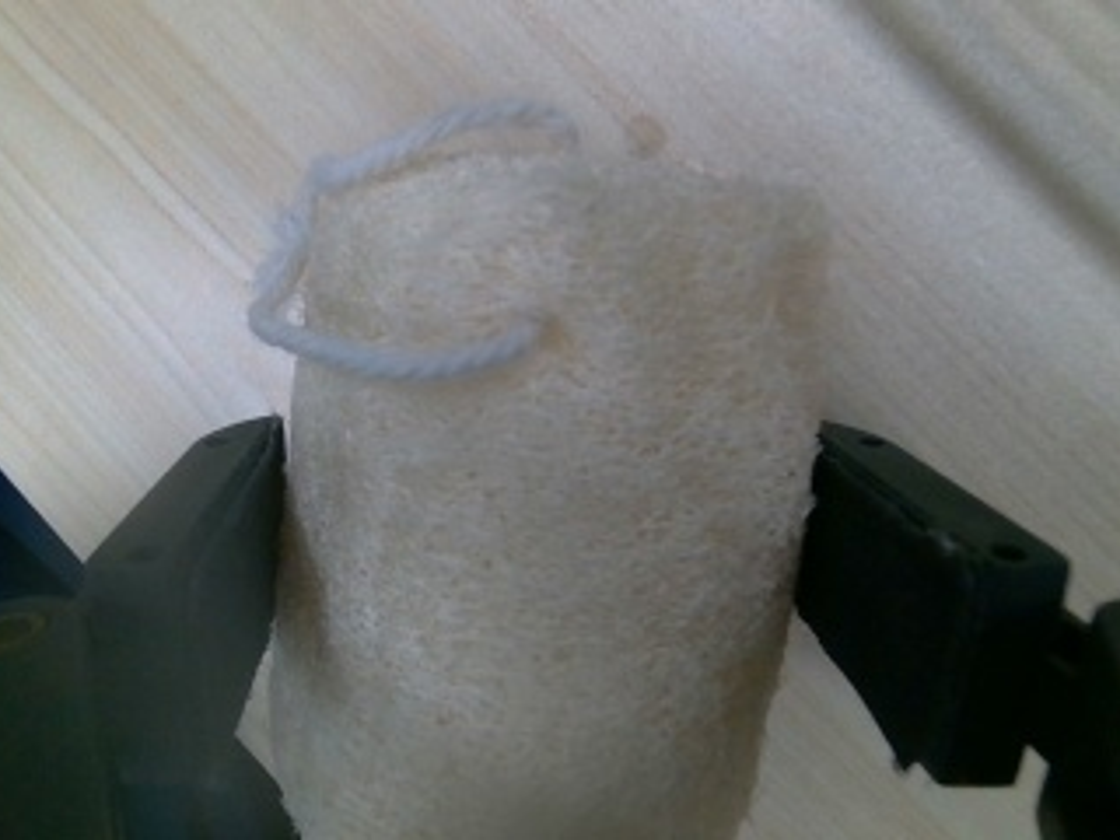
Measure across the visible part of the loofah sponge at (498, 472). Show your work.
Actual span: about 5.6 cm
Edge pixels: (288, 472), (810, 472)
Span in the image = 810 - 288 = 522 px
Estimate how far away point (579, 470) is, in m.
0.071
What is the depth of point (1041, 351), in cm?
10.3
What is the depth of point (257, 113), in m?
0.136
